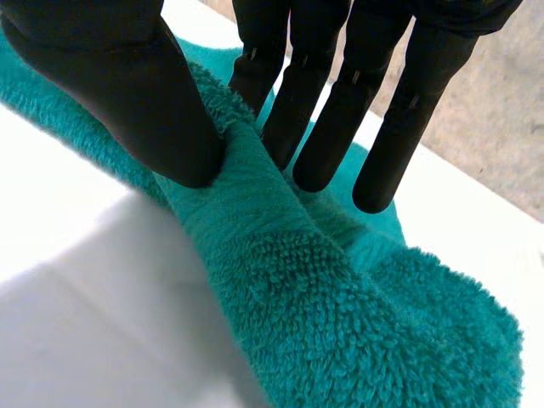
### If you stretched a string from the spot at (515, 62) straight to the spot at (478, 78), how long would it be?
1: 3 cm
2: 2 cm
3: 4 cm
3

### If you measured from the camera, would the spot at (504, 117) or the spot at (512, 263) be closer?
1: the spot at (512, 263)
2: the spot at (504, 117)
1

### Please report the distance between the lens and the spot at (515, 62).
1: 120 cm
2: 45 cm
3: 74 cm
2

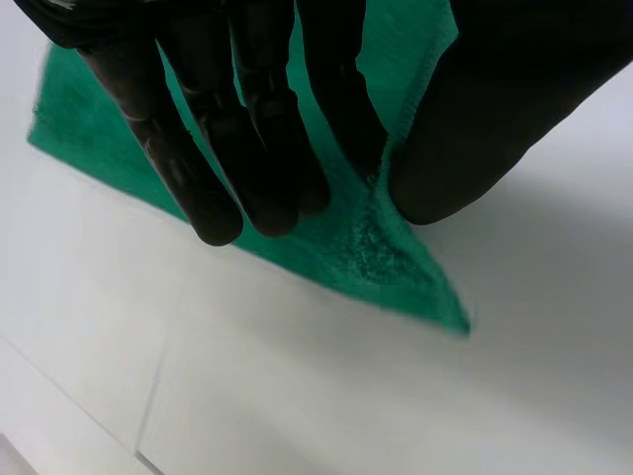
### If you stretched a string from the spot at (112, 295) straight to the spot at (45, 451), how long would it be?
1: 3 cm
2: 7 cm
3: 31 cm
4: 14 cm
4

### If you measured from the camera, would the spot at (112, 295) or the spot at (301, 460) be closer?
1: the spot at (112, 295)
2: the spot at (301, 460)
2

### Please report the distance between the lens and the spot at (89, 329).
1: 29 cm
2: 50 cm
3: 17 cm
1

